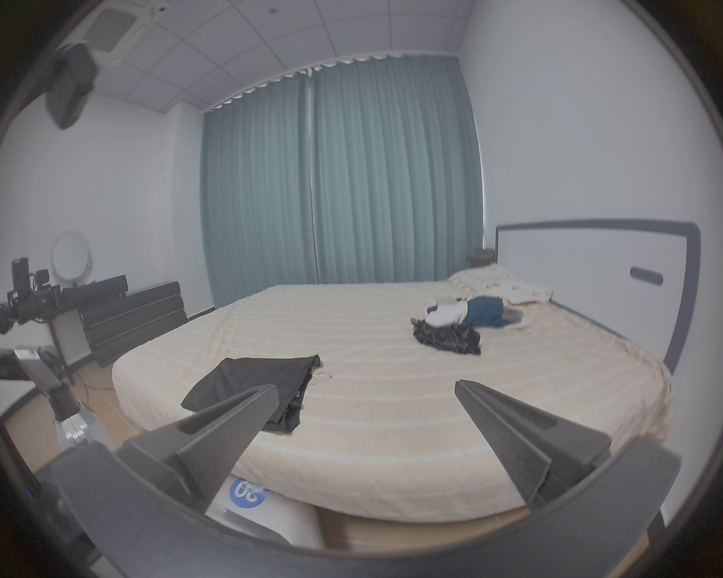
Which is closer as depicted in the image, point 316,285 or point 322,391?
point 322,391

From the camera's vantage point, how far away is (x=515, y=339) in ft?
1.892

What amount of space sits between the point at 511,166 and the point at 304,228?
192.6cm

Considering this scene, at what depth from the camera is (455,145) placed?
1509 millimetres

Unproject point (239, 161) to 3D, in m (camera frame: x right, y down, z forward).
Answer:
(-1.437, -1.509, 1.817)

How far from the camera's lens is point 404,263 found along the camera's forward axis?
189.1 cm

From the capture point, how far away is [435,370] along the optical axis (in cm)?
49.1

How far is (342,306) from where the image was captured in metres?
1.081

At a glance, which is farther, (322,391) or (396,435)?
(322,391)

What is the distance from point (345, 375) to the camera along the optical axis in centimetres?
50.4

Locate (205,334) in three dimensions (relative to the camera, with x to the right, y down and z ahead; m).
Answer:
(-0.704, 0.203, 0.731)

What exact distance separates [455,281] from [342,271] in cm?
109.0

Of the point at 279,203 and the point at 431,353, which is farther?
the point at 279,203

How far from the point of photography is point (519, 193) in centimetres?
103.4

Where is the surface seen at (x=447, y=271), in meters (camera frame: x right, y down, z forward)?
(0.873, -0.185, 1.870)

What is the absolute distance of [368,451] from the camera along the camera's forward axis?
11.16 inches

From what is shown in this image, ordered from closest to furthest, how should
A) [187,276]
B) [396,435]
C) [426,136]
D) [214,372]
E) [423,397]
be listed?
1. [396,435]
2. [423,397]
3. [214,372]
4. [426,136]
5. [187,276]

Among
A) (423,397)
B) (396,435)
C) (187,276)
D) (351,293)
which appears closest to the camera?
(396,435)

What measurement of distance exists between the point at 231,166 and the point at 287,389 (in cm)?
262.4

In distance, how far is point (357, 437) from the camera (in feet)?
1.031

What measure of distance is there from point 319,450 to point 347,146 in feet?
7.170

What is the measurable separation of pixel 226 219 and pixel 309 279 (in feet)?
4.352

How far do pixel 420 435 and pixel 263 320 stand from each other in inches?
33.61
